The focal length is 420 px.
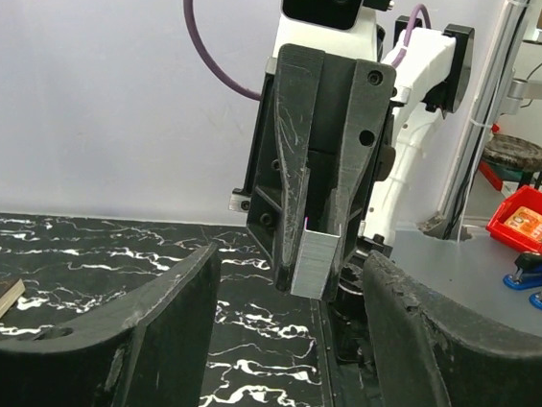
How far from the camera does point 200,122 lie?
0.780m

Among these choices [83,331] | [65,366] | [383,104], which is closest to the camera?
[65,366]

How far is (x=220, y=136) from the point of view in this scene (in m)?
0.794

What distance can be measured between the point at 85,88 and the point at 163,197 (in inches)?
9.62

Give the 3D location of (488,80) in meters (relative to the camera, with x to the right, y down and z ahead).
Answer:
(0.388, -0.219, 0.713)

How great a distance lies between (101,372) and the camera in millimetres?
62

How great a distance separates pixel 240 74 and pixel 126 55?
0.197 metres

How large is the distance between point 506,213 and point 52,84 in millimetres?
922

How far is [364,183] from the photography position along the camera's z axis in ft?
0.698

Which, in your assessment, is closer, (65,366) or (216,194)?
(65,366)

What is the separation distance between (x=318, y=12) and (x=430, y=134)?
38.0 centimetres

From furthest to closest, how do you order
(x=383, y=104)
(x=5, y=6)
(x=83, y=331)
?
(x=5, y=6) > (x=383, y=104) > (x=83, y=331)

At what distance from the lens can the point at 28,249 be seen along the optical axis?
719mm

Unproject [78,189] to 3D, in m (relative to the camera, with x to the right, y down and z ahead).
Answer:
(-0.385, -0.028, 0.852)

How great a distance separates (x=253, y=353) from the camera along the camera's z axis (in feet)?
1.825

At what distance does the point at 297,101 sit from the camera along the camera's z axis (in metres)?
0.200

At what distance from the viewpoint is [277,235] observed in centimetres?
18.0

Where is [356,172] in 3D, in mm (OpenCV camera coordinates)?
(39, -14, 186)

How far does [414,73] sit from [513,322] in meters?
0.456

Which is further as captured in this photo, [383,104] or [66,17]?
[66,17]

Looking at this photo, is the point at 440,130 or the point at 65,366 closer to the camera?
the point at 65,366

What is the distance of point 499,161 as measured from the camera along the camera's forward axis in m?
1.680

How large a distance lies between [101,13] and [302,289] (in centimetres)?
70.0
